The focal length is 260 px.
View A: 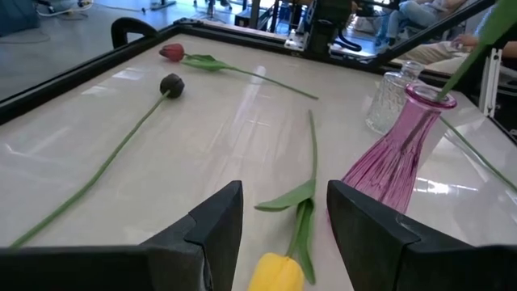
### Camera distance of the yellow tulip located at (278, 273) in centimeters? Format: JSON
{"estimate_cm": 18.9}

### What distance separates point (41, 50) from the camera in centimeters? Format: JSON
{"estimate_cm": 247.4}

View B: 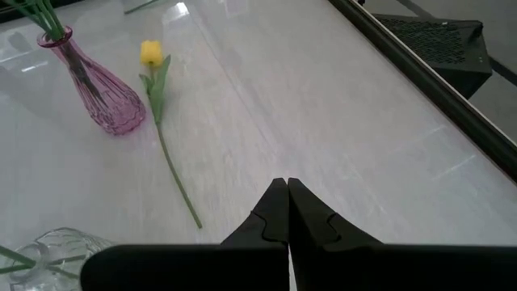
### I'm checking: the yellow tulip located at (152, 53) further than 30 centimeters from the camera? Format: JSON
{"estimate": true}

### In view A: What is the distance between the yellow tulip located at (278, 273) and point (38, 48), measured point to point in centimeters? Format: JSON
{"estimate_cm": 333.3}

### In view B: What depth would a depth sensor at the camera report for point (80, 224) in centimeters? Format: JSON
{"estimate_cm": 32.0}

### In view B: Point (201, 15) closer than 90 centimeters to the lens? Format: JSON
{"estimate": true}

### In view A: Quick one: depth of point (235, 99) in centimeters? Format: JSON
{"estimate_cm": 44.6}

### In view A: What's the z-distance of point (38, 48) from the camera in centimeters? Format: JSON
{"estimate_cm": 249.8}

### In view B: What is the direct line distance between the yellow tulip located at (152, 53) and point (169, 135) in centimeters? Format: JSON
{"estimate_cm": 15.4}

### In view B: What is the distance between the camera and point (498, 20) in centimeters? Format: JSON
{"estimate_cm": 163.1}

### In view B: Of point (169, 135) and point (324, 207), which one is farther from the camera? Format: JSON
{"estimate": "point (169, 135)"}

